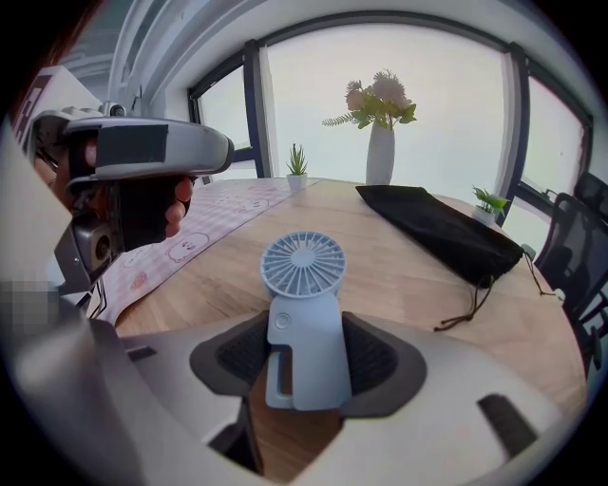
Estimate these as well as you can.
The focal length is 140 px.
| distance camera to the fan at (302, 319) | 85mm |
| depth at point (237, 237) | 226mm |
